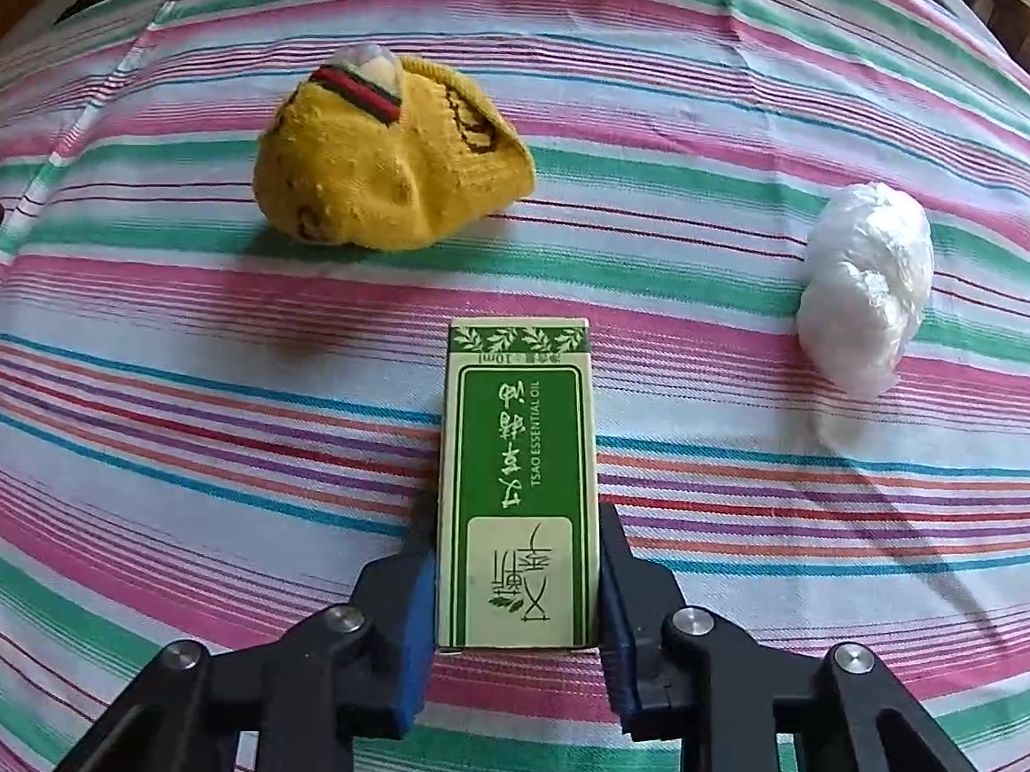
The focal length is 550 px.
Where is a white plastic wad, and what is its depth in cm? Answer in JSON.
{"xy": [865, 285], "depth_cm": 12.0}
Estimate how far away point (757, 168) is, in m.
0.180
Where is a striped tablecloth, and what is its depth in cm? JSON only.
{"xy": [165, 463], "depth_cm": 13.3}
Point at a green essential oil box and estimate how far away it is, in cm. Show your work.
Pixel: (519, 480)
Edge pixels: (442, 483), (596, 485)
Size in pixels = sqrt((596 - 442)^2 + (485 - 483)^2) = 154 px
Actual size: about 3.0 cm
Depth = focal length * actual size / size in pixels = 550 * 3.0 / 154 = 10.7 cm
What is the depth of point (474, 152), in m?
0.146
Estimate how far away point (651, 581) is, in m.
0.090
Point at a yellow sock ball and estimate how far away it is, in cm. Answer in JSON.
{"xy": [386, 161], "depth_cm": 13.2}
